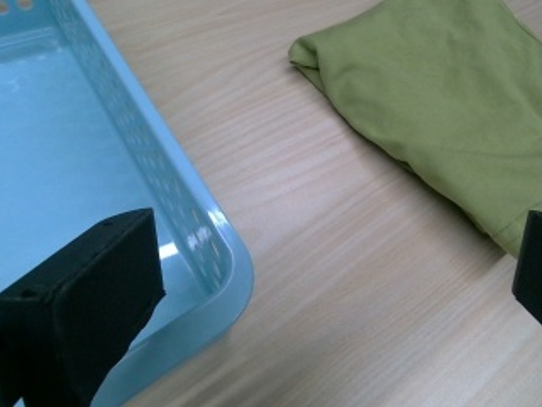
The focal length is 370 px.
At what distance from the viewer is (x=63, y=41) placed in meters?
0.282

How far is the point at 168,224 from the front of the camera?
20.7cm

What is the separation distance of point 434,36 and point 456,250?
0.557 ft

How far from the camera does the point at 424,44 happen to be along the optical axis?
270 millimetres

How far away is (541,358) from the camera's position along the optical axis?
180 millimetres

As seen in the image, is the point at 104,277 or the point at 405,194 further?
the point at 405,194

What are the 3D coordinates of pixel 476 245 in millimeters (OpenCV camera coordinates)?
(125, 25, 213)

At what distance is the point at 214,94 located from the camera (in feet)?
0.874

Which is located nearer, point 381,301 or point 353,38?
point 381,301

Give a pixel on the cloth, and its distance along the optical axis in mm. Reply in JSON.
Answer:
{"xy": [470, 102], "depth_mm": 252}

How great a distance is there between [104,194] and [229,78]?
122mm

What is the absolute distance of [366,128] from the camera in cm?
24.0

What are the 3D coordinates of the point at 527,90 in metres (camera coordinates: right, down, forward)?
(0.191, -0.084, 0.256)

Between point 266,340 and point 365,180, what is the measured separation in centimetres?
11.6

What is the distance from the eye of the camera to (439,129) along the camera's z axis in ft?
0.765

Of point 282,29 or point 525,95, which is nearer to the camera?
point 525,95

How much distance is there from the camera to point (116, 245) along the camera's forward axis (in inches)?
2.95
